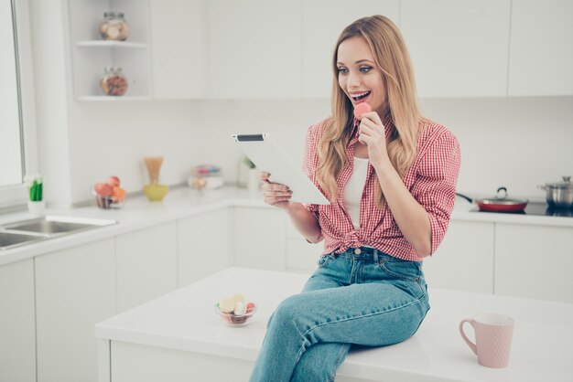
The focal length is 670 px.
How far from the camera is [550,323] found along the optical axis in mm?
1684

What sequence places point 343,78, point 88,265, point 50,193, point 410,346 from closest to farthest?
point 410,346, point 343,78, point 88,265, point 50,193

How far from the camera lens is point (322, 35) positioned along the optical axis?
3.67 meters

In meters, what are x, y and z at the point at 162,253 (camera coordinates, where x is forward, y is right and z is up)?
(3.25, -0.60, -0.30)

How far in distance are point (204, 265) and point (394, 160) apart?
2.06 m

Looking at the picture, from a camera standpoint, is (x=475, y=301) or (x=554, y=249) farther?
(x=554, y=249)

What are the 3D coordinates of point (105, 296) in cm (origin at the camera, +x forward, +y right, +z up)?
(287, -77, -45)

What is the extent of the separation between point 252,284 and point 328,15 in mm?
2079

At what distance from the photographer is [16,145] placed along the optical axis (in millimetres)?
3227

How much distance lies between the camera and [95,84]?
346 cm

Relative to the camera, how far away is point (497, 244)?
3219 millimetres

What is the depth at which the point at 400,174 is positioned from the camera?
174 cm

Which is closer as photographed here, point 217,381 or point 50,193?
point 217,381

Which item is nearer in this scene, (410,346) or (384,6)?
(410,346)

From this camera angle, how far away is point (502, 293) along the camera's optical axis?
3252mm

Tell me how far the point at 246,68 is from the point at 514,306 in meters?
2.48

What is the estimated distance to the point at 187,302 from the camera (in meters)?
1.84

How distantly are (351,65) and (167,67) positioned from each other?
2.06 metres

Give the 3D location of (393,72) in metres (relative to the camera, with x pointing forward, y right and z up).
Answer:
(1.79, 0.28, 0.31)

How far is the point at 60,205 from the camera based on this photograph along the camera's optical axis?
11.0ft

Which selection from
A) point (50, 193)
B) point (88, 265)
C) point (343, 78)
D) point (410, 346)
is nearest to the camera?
point (410, 346)

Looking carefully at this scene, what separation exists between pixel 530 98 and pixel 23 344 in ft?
9.03

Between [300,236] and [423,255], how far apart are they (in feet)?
6.51
